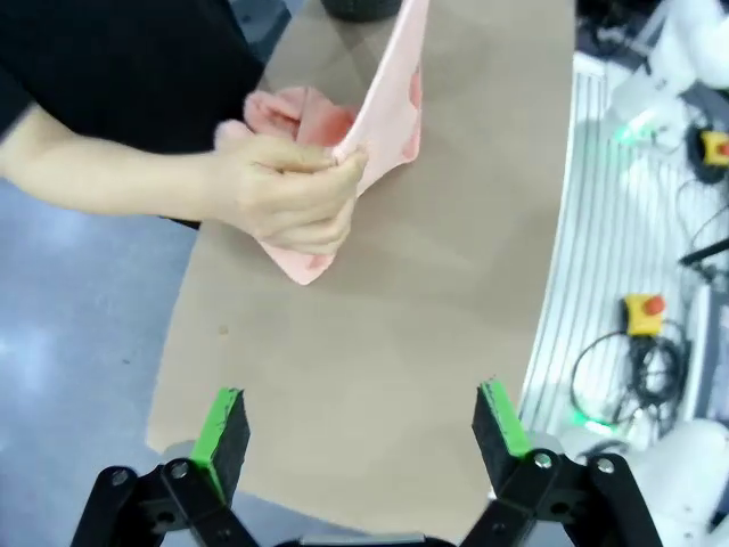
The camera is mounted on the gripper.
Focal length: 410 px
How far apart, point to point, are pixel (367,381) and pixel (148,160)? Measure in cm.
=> 44.8 cm.
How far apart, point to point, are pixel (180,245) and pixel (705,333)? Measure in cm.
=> 180.5 cm.
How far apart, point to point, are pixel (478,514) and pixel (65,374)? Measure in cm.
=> 191.6 cm.
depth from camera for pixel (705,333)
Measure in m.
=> 0.662 m.
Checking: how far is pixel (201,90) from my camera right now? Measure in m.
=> 0.594 m.
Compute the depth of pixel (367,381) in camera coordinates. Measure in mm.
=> 633 mm.
